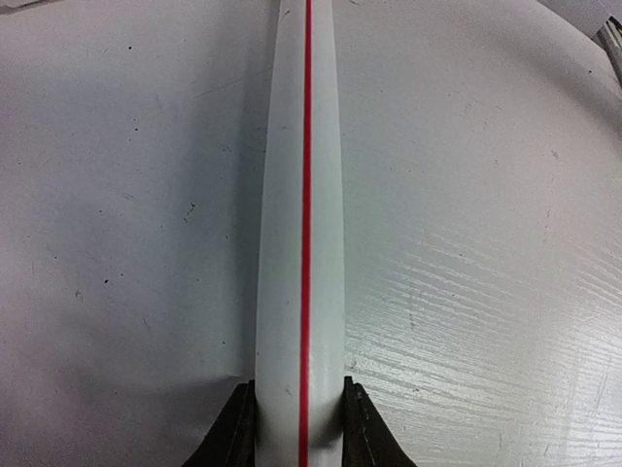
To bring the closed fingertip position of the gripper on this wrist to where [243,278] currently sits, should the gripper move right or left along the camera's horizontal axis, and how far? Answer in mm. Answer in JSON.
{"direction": "left", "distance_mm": 20}

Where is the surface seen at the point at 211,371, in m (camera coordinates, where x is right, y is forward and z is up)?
(-0.030, 0.098, -0.047)

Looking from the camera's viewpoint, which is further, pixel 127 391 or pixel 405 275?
pixel 405 275

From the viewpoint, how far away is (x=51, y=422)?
8.2 cm

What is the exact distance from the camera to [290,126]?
116mm

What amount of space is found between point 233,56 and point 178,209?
0.264 feet

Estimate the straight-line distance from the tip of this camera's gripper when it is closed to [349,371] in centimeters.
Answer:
1.8

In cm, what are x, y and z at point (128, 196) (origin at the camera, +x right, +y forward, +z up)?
(-6.6, 11.4, 1.2)

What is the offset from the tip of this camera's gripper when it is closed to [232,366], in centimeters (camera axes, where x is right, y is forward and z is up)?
(-2.3, 0.6, 0.7)

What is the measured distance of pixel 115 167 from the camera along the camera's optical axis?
117mm

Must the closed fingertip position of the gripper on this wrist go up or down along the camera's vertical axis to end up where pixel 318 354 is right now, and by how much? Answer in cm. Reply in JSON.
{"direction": "up", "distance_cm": 1.8}

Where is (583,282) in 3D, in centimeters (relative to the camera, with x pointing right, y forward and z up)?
(14.4, 12.5, -2.8)

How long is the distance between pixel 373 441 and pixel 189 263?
0.08m

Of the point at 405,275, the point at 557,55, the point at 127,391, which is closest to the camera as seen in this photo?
the point at 127,391

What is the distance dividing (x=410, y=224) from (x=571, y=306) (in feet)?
0.32

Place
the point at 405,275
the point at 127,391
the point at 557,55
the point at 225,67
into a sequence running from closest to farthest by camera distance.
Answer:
1. the point at 127,391
2. the point at 405,275
3. the point at 225,67
4. the point at 557,55

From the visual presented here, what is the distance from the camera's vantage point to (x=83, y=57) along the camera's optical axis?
13.4 centimetres

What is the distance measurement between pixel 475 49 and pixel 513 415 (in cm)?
20.4

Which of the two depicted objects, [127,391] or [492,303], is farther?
[492,303]

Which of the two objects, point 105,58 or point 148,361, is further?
point 105,58

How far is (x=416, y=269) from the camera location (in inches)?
4.63

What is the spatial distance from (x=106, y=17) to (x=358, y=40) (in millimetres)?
150

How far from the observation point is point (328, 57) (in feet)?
0.42

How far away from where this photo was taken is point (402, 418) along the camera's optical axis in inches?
3.91

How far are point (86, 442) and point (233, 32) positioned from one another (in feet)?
0.63

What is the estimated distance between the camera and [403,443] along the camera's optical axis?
0.10m

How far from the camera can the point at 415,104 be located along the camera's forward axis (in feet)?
0.47
